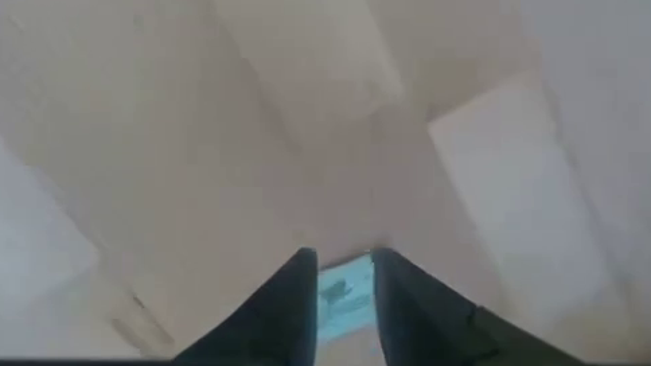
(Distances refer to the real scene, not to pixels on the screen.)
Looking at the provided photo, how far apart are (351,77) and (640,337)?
0.189 meters

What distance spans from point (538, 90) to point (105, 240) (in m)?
0.184

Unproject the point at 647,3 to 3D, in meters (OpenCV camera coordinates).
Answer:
(0.118, -0.066, 0.166)

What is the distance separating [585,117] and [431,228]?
2.92 inches

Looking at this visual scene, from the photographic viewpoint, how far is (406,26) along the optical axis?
16.1cm

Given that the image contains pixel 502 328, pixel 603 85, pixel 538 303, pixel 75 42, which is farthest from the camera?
pixel 538 303

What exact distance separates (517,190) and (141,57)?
0.157 meters

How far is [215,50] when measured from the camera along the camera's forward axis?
0.517 ft

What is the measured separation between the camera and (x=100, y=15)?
150 mm

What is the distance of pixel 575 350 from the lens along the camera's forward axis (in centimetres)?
21.4

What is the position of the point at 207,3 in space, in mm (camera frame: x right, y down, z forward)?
(-41, -63, 152)

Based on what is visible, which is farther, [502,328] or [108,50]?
[108,50]

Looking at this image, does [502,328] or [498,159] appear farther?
[498,159]

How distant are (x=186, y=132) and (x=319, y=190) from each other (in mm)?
57

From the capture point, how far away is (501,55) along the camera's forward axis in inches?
6.57

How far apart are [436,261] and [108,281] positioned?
143 mm

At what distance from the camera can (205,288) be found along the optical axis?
0.188 meters

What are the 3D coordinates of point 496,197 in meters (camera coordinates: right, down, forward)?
(0.071, 0.006, 0.185)

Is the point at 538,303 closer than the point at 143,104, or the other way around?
the point at 143,104

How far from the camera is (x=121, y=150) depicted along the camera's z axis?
6.53 inches

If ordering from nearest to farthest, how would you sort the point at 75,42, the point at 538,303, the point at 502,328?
the point at 502,328, the point at 75,42, the point at 538,303

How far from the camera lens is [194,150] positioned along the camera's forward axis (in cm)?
16.8

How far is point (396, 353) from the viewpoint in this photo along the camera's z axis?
0.280ft
